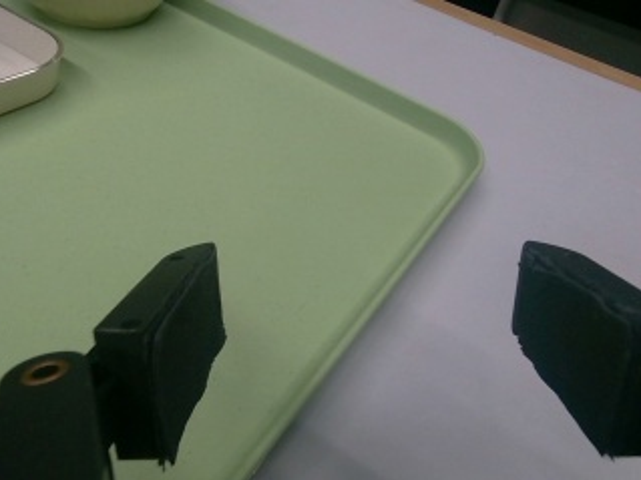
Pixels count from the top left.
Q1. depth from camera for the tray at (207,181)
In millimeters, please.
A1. Estimated at 204 millimeters.

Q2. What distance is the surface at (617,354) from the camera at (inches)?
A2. Maybe 2.7 inches.

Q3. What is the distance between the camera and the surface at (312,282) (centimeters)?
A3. Approximately 17.7 centimeters.

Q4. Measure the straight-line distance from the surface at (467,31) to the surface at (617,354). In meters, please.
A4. Around 0.372 meters.

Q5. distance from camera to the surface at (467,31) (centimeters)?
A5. 37.2 centimeters or so.

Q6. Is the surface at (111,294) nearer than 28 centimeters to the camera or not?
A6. Yes

